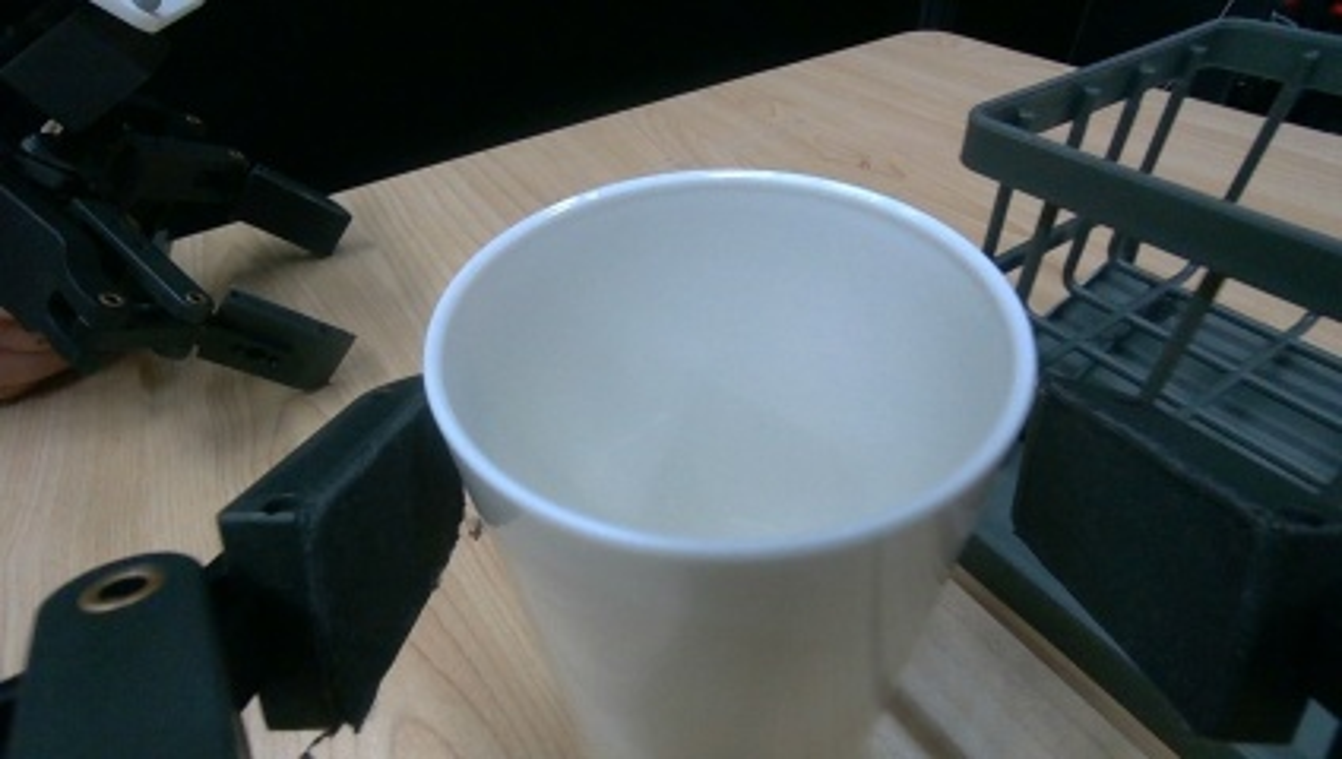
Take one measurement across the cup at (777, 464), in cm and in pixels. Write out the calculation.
Actual span ≈ 5.0 cm
Edges: (457, 464), (998, 464)
Span in the image = 998 - 457 = 541 px
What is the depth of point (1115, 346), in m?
0.174
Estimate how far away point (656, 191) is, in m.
0.107
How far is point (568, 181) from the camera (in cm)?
34.3
